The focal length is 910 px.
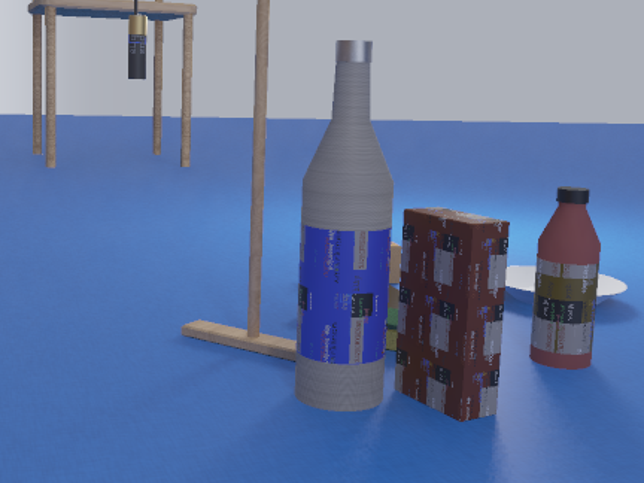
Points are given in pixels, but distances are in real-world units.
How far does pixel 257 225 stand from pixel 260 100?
12.2 cm

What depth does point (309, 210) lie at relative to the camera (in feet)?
2.443

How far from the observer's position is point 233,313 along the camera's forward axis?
41.04 inches

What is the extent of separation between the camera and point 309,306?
755 mm

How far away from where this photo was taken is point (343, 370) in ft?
2.467

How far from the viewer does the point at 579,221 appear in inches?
34.85

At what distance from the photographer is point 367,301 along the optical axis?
0.746m

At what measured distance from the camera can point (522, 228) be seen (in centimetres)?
173.7

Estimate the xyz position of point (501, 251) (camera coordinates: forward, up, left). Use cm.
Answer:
(74.1, -0.7, -14.3)

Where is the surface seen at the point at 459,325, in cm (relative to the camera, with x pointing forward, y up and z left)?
(74.0, -6.7, -10.9)

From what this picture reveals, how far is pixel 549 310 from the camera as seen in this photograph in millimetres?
897

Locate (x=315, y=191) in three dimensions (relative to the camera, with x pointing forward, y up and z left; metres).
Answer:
(0.737, 0.040, 0.006)

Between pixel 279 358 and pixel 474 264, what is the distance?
0.247 m

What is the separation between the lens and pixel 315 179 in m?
0.737
